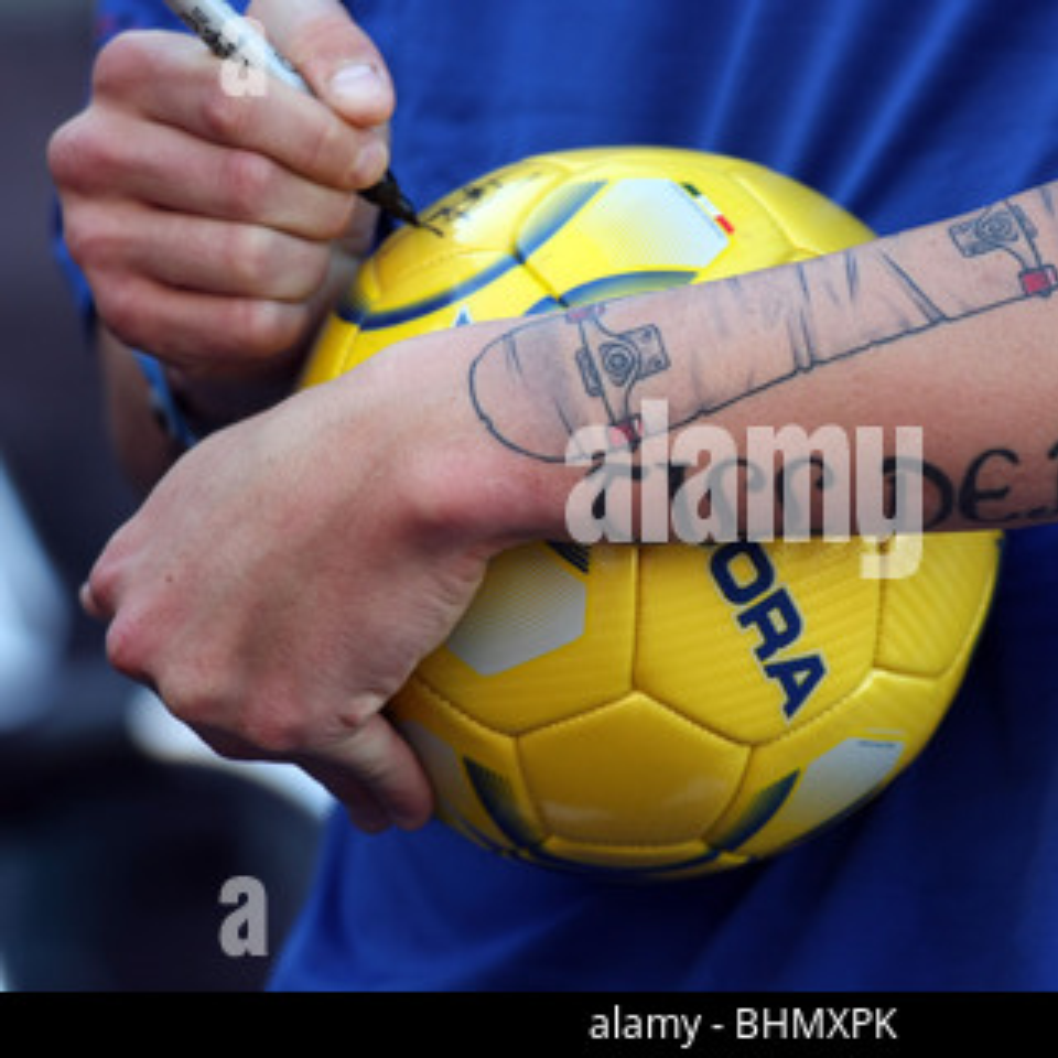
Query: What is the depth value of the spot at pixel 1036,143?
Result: 33.3 in.
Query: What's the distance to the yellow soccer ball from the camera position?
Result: 30.6 in.
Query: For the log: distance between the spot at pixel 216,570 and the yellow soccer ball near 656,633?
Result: 5.1 in.
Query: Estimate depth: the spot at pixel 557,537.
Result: 29.8 in.
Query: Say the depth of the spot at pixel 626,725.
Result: 30.9 in.
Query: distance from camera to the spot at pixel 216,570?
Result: 30.6 in.
